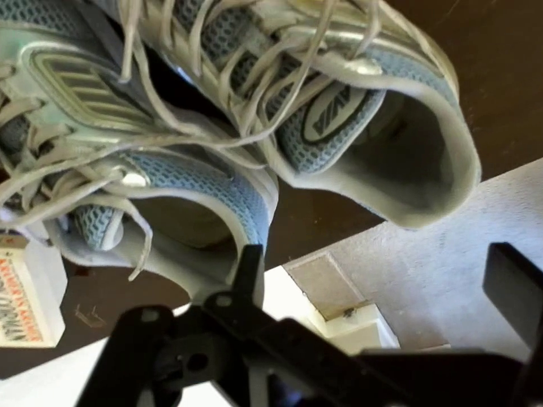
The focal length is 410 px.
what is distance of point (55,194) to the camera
7.5 inches
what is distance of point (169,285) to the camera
15.6 inches
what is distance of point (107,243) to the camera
8.3 inches
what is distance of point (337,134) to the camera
6.5 inches
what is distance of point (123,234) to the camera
8.9 inches
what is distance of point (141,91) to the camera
7.9 inches
